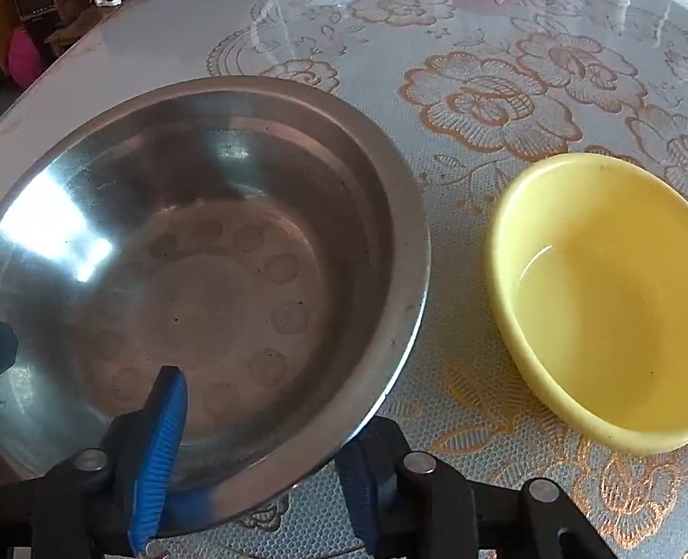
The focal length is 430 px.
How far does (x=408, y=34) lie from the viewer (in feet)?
0.937

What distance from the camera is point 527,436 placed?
14.0cm

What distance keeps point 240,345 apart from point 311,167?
7.2 cm

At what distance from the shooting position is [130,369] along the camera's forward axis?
0.151 m

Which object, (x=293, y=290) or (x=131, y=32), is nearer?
(x=293, y=290)

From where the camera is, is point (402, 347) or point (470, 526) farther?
point (402, 347)

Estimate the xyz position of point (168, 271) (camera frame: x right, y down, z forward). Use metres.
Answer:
(-0.073, -0.003, 0.171)

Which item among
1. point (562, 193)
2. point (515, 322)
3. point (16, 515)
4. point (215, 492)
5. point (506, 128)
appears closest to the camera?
point (16, 515)

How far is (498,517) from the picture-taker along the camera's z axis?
0.072 m

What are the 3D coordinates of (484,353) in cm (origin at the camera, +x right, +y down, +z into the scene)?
(5.4, 2.8, 15.8)

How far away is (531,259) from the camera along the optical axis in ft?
0.543

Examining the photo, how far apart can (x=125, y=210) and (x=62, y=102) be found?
0.213m

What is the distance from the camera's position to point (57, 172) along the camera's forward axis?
153 mm

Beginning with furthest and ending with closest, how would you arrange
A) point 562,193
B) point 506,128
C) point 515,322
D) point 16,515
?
point 506,128 > point 562,193 > point 515,322 > point 16,515

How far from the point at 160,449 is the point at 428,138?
19.8cm

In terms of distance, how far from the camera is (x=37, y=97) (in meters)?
0.299

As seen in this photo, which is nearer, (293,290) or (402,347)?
(402,347)

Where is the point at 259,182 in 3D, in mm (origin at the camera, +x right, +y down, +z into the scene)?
(-34, -40, 173)

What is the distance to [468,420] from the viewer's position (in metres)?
0.145

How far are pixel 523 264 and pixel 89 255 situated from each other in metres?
0.182

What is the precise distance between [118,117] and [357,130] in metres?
0.105

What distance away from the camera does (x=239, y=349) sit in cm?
15.4

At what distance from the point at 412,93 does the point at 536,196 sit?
12.9 centimetres
